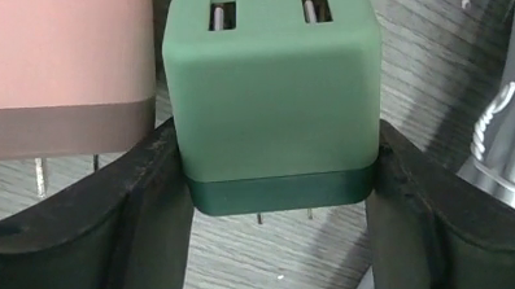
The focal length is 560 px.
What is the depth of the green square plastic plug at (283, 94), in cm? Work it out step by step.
Actual size ≈ 4.0 cm
Edge pixels: (173, 104), (379, 87)
Size in pixels = √((379 − 173)² + (104 − 87)²) = 207 px
Depth = focal length × actual size / size in pixels = 560 × 4.0 / 207 = 10.8 cm
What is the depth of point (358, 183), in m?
0.121
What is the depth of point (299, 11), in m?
0.110
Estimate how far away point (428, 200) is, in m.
0.088
